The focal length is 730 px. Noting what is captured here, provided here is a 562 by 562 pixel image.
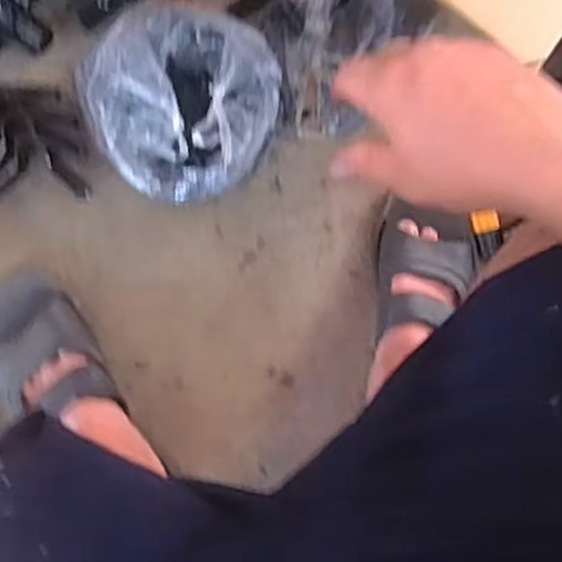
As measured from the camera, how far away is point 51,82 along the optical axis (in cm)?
77.8

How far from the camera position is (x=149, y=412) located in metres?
0.788

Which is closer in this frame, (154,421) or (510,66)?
(510,66)

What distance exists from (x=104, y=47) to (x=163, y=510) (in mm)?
466

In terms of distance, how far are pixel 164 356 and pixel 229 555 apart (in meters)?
0.347

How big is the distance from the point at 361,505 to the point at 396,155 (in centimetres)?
22.4

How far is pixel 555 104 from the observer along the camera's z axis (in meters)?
0.323

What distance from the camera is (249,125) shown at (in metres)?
0.723

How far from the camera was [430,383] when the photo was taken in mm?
469

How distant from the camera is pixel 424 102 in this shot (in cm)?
34.2

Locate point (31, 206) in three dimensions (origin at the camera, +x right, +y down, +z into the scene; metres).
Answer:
(-0.257, -0.079, 0.778)

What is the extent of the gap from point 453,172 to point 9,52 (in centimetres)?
59.2

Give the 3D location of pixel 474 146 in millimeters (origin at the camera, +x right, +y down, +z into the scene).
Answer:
(90, -62, 329)

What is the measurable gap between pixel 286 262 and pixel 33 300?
0.838 feet

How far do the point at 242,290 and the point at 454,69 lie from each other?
47.2 cm

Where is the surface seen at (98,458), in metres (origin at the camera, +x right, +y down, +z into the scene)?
(-0.119, 0.117, 0.502)

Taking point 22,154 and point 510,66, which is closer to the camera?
point 510,66

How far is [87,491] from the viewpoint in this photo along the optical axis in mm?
488

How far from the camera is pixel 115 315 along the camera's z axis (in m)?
0.787

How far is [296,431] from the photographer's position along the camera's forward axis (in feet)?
2.574

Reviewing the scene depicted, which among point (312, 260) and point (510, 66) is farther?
point (312, 260)
